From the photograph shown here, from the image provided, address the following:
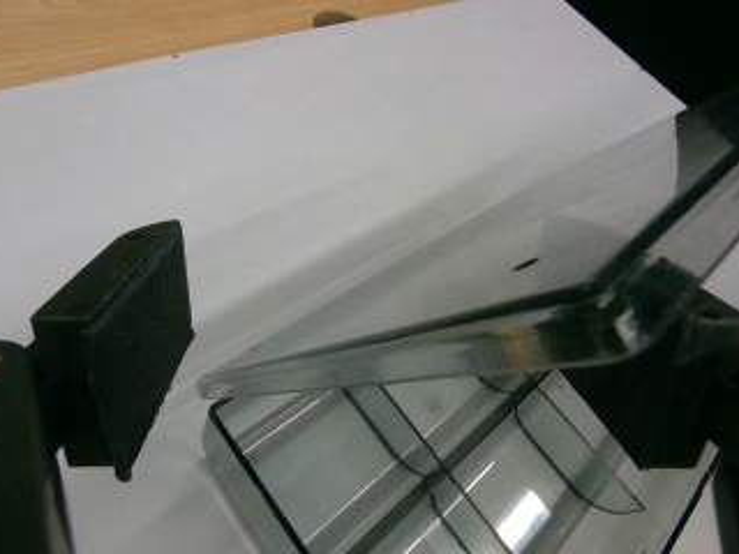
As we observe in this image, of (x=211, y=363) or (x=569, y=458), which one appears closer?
(x=211, y=363)

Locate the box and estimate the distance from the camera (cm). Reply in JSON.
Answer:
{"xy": [356, 460], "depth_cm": 19.4}

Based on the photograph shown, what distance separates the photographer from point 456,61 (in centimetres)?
37.9

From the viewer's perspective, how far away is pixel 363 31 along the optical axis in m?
0.356

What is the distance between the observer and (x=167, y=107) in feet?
0.831

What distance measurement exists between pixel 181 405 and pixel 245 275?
0.208ft

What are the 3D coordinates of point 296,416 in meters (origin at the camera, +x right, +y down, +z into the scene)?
(-0.029, 0.055, 0.194)

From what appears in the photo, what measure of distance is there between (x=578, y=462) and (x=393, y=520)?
0.095m

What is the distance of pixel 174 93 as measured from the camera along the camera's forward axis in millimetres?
260

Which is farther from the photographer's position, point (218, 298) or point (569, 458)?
point (569, 458)

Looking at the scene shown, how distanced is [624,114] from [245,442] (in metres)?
0.399

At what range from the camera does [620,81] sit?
1.487 ft

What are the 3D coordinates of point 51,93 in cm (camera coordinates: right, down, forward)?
(-15.5, -9.0, 23.1)

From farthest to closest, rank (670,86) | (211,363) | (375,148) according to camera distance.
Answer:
(670,86) > (375,148) > (211,363)

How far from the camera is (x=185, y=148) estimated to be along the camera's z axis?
0.801 feet

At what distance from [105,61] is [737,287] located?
42.4cm

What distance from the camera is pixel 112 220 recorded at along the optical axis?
0.686ft

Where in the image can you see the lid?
(530, 278)

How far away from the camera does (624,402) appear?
0.069 m
